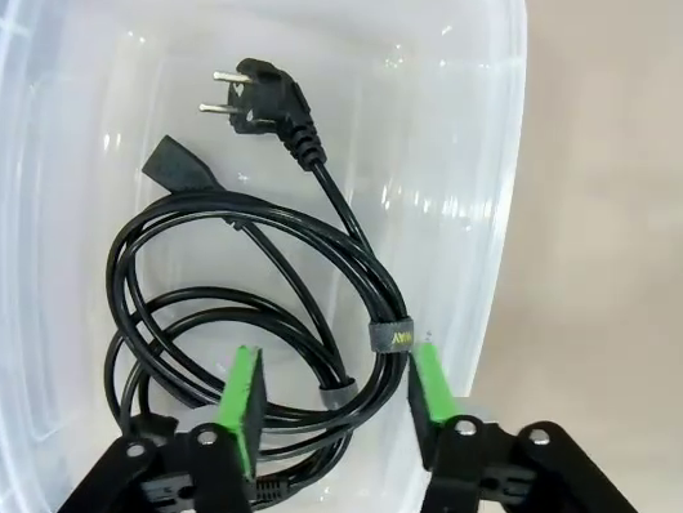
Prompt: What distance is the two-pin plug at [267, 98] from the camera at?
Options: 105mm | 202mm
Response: 202mm

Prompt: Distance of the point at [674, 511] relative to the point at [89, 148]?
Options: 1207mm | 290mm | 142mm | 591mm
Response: 591mm

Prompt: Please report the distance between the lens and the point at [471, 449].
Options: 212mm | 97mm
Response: 97mm

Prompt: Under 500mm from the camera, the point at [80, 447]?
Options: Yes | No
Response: Yes

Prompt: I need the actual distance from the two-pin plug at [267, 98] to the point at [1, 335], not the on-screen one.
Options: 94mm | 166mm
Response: 166mm

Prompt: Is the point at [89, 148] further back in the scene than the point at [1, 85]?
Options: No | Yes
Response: Yes

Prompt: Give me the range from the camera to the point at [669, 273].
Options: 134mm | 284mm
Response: 284mm

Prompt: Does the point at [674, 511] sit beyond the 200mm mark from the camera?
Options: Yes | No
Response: Yes

